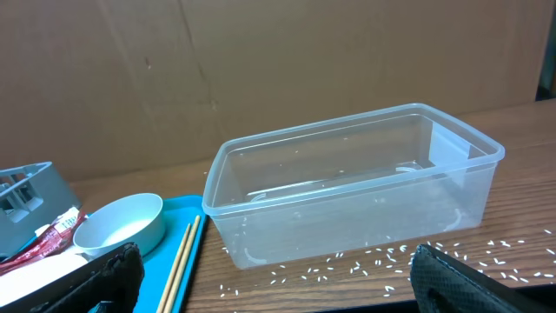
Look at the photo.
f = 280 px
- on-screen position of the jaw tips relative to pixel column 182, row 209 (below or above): below
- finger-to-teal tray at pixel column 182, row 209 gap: 42 centimeters
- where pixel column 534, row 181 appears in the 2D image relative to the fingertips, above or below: above
